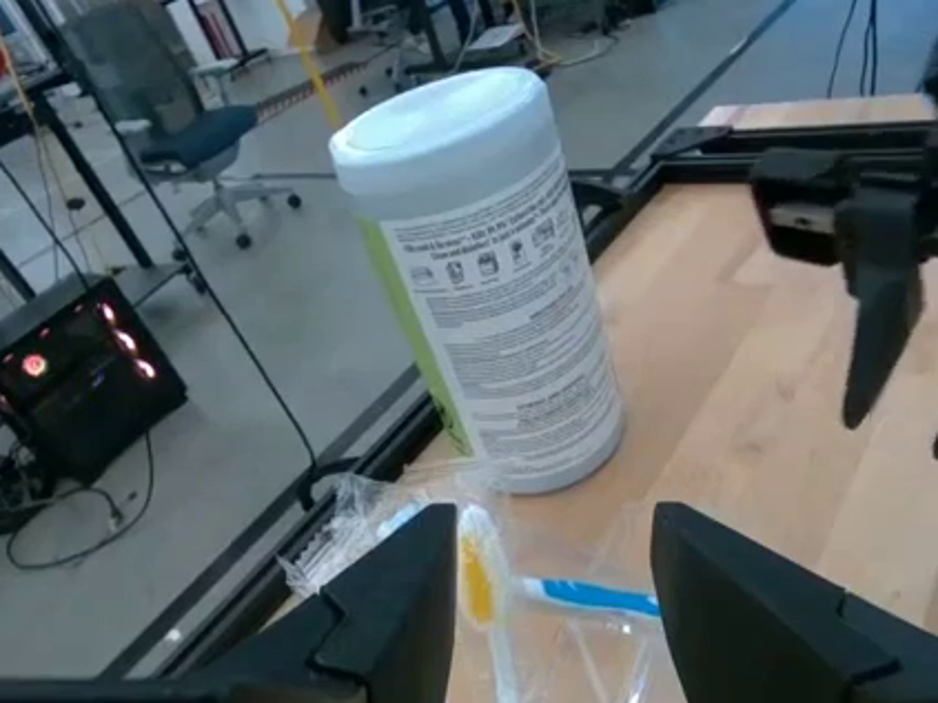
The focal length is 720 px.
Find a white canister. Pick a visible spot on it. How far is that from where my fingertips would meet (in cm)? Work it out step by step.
Where the fingertips would meet: at (551, 527), depth: about 11.0 cm
White canister: at (451, 169), depth: about 30.3 cm
Ahead = object depth - fingertip depth = 30.3 - 11.0 = 19.3 cm
Right of the fingertips: about -2.4 cm
Down from the fingertips: about -11.7 cm
Total distance = sqrt(ahead^2 + right^2 + down^2) = sqrt(19.3^2 + (-2.4)^2 + (-11.7)^2) = 22.7 cm
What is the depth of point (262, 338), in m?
2.65
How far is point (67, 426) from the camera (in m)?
2.18
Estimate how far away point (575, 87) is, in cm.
389.6
